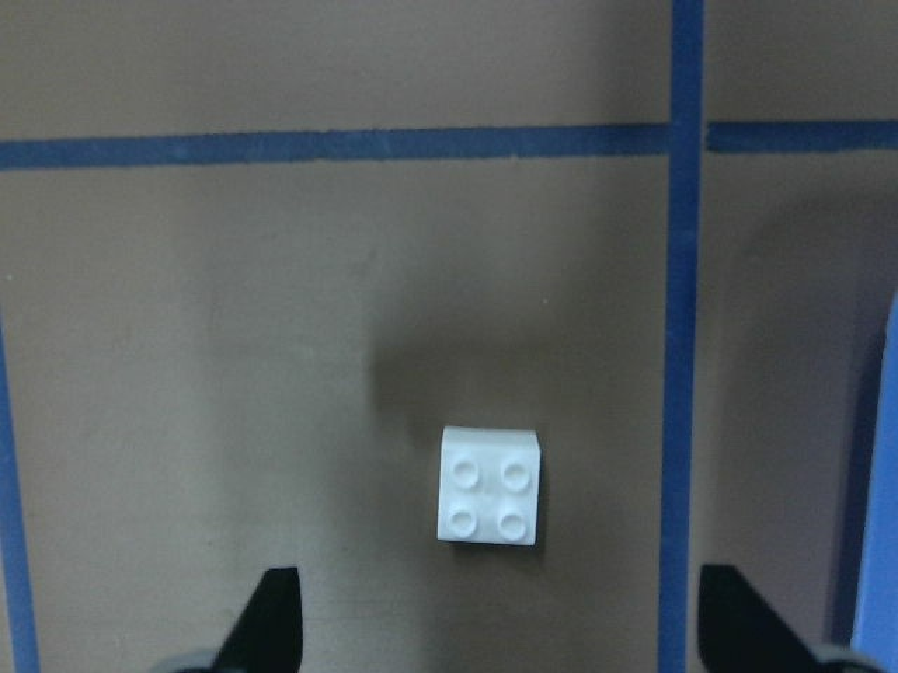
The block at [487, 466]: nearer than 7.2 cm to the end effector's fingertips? yes
